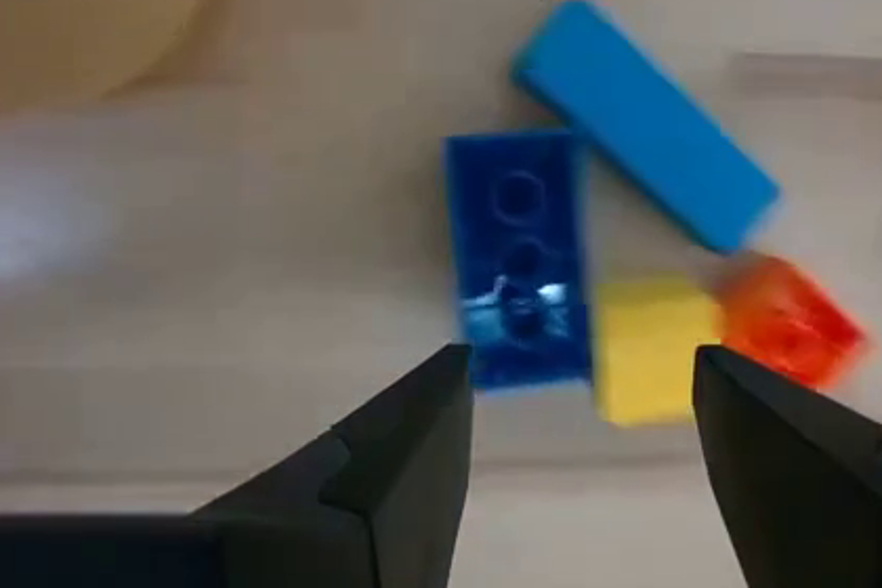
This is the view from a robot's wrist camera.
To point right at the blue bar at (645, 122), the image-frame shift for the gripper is up.
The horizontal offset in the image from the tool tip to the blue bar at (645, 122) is 0.8 in to the right.
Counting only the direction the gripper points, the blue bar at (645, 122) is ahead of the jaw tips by 3.0 in.
